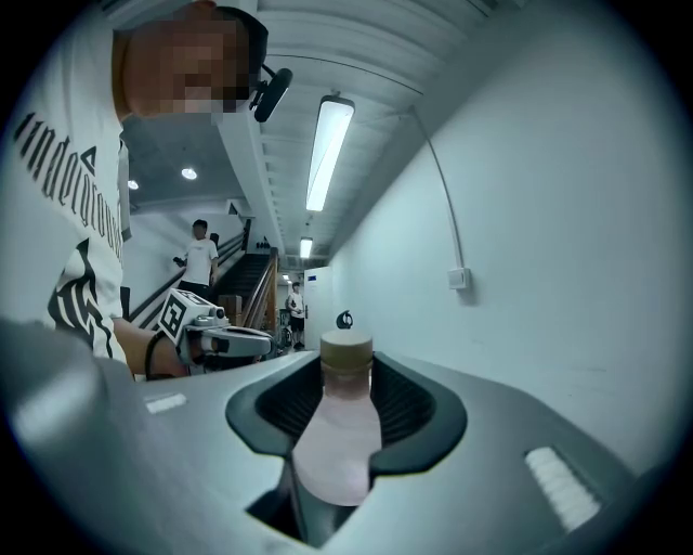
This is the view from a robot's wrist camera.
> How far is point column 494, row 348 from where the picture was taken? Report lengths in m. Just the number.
0.48
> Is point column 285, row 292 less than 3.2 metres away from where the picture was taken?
no
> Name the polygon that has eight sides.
An octagon
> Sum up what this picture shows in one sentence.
A pale pink bottle with a tan cap sits between the black jaws of a gripper in a white-walled room, with people and a staircase in the background.
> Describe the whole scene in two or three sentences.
A fisheye view shows a pale pink bottle with a tan cap between the black jaws of a gripper. On the left, a person in a white shirt with black lettering stands close by, near a device carrying a black-and-white square marker. Behind are two more people, a staircase, white walls and bright ceiling lights.
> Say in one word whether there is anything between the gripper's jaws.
Yes
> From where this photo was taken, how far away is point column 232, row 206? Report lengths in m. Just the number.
5.30
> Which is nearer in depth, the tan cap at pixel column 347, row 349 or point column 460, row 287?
tan cap at pixel column 347, row 349
